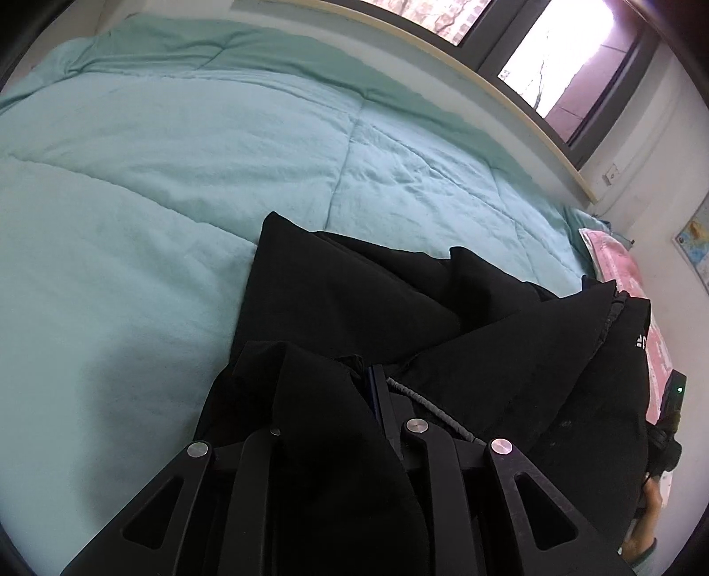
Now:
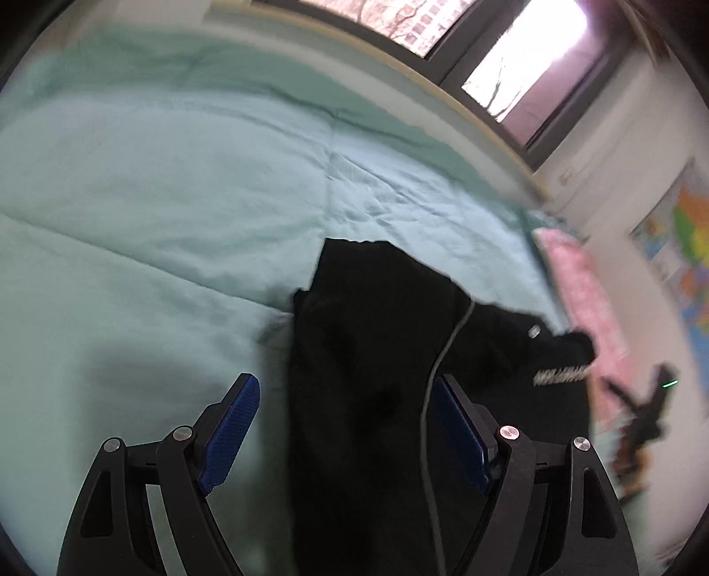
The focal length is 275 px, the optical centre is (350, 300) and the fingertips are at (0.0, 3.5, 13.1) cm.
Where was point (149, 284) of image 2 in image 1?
[112, 201]
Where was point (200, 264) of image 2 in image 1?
[174, 188]
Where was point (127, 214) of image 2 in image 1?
[118, 148]
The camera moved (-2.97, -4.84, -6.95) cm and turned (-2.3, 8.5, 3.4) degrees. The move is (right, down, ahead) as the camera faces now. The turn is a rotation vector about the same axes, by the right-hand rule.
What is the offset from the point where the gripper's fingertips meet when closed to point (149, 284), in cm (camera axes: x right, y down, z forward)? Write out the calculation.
In image 1: (112, 201)
Lens distortion: too large to triangulate
Estimated depth ≈ 16.8 cm
Right of the camera ≈ -15.3 cm
Down from the camera ≈ -1.2 cm
From the fingertips = (right, down, depth) - fingertips = (-15.3, -1.2, 16.8) - (0.0, 3.5, 13.1) = (-15.3, -4.7, 3.7) cm
Between the fingers? no
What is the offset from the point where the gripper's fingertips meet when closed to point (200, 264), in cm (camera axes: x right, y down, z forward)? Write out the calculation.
In image 1: (174, 188)
Lens distortion: too large to triangulate
Estimated depth ≈ 20.4 cm
Right of the camera ≈ -12.6 cm
Down from the camera ≈ -3.0 cm
From the fingertips = (right, down, depth) - fingertips = (-12.6, -3.0, 20.4) - (0.0, 3.5, 13.1) = (-12.6, -6.5, 7.3) cm
Between the fingers? no
